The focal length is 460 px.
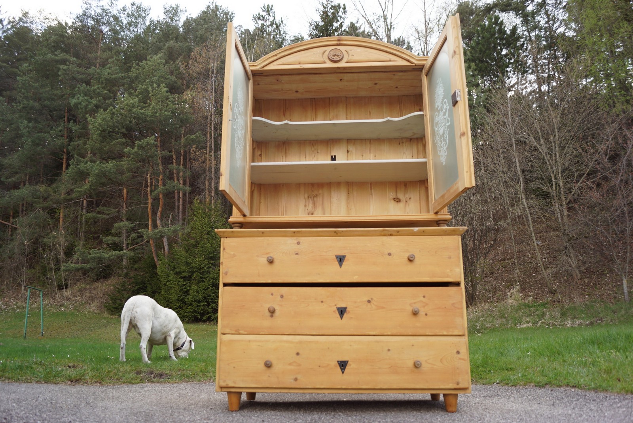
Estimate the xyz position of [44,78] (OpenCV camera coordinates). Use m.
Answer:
(-12.83, -6.28, 21.48)

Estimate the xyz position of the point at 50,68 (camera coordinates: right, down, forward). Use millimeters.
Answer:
(-12465, -6691, 21375)

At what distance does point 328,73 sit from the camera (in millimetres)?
4016

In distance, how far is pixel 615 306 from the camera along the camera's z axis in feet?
32.7

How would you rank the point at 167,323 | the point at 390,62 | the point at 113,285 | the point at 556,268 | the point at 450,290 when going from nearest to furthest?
the point at 450,290 < the point at 390,62 < the point at 167,323 < the point at 556,268 < the point at 113,285

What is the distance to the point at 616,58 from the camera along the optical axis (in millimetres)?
13062

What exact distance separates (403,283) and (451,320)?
0.48 meters

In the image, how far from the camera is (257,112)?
4488 mm

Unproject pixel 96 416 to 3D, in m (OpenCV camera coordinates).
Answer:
(-1.28, 1.20, 2.66)

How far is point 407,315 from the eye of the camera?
292 cm

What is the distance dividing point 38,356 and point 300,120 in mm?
4716

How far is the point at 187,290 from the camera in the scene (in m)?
16.3

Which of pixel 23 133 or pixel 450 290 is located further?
pixel 23 133

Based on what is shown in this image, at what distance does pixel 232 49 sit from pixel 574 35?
617 inches

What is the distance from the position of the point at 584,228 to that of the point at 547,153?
8.01 feet

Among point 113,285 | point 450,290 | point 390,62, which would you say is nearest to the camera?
point 450,290

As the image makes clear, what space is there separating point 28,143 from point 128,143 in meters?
4.89

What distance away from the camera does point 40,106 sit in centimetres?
2098

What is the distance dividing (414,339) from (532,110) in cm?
1231

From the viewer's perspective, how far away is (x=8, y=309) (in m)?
19.5

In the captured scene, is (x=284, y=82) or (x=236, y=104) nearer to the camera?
(x=236, y=104)

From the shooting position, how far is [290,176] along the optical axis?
410 centimetres
